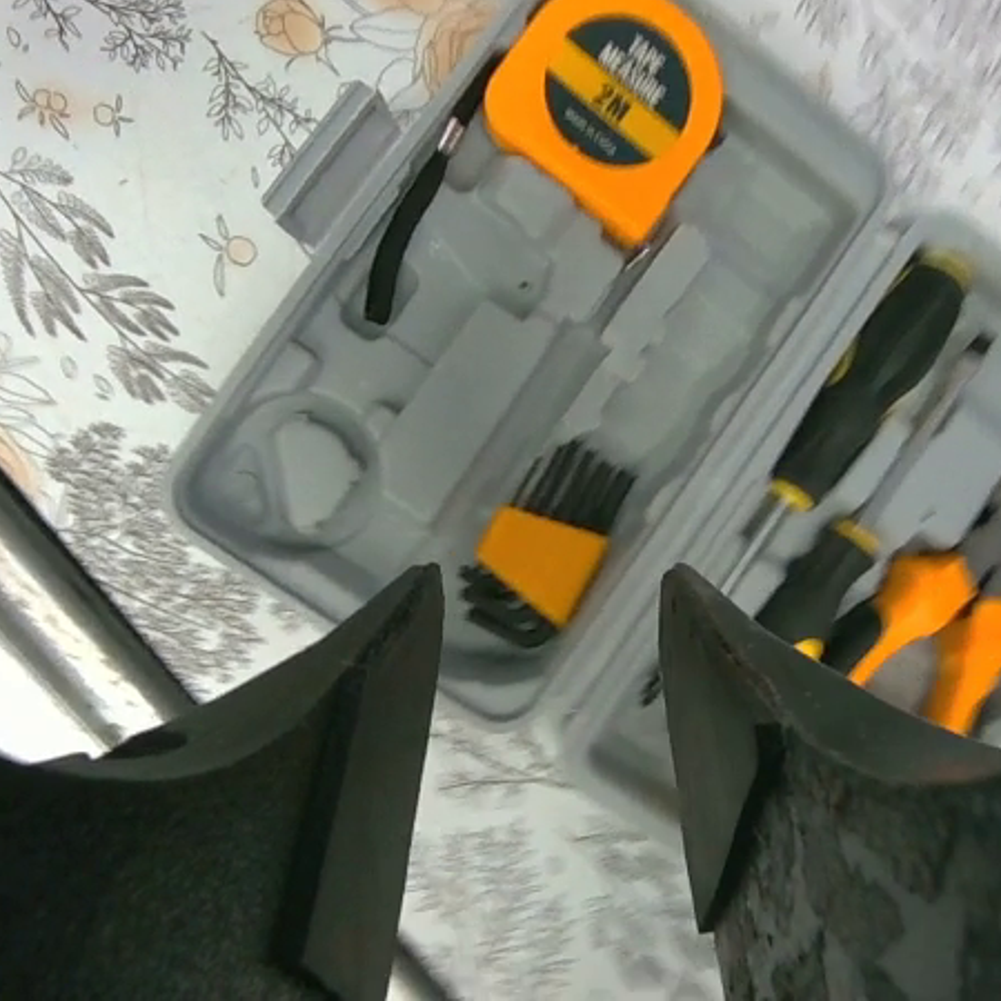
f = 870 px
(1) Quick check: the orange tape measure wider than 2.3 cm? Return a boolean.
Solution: True
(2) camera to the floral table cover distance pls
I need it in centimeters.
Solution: 24.1 cm
